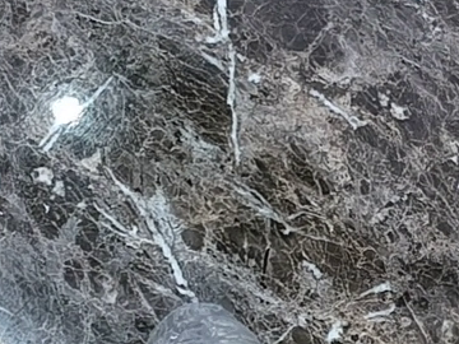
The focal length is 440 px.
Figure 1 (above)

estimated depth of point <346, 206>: 290 mm
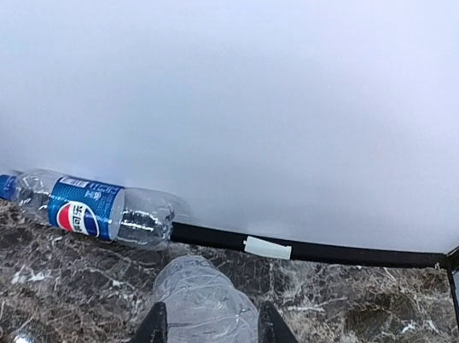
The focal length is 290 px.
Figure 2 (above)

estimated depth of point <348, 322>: 307 mm
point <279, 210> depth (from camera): 343 mm
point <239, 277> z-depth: 324 mm
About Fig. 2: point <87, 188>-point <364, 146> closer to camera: point <364, 146>
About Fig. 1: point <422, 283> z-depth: 284 mm
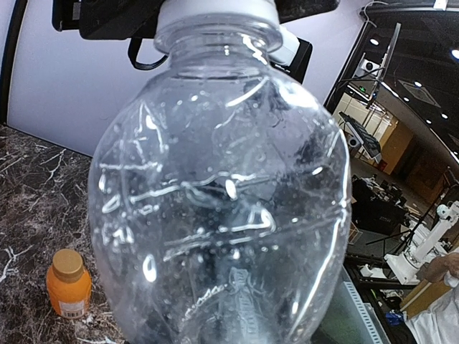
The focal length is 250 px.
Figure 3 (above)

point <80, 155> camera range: 621 mm
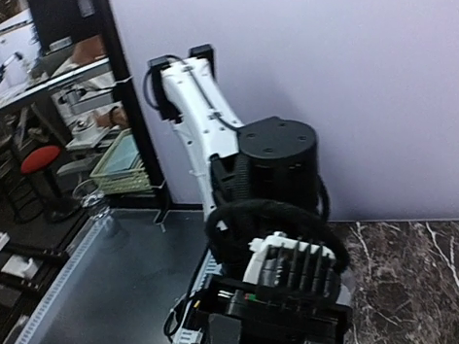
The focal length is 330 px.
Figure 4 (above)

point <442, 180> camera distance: 628 mm
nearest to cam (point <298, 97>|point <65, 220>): point <298, 97>
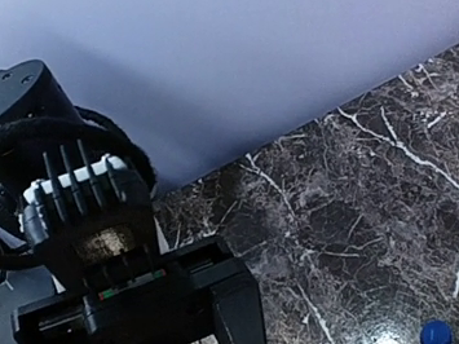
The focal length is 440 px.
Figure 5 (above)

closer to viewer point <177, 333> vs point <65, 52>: point <177, 333>
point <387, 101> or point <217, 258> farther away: point <387, 101>
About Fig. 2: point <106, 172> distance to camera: 311 mm
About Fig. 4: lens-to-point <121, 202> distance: 935 mm
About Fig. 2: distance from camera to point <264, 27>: 185 mm
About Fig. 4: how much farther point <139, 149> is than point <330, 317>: 584 mm
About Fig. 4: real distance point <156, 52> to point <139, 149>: 240 mm
